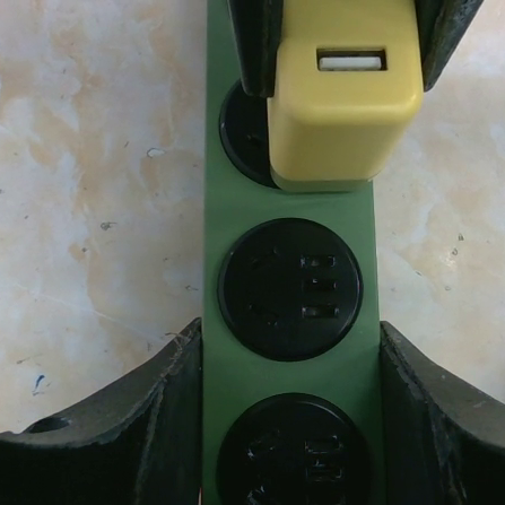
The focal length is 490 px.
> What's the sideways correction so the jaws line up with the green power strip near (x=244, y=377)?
left: 0.012 meters
